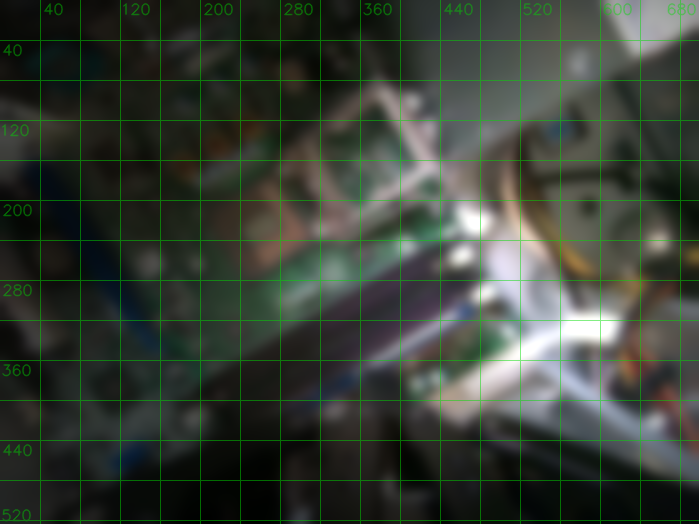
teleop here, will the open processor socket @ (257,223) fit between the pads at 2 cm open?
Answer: no
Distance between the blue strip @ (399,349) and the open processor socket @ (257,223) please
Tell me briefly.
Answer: The estimated distance from the open processor socket @ (257,223) to the blue strip @ (399,349) is 9.3 cm.
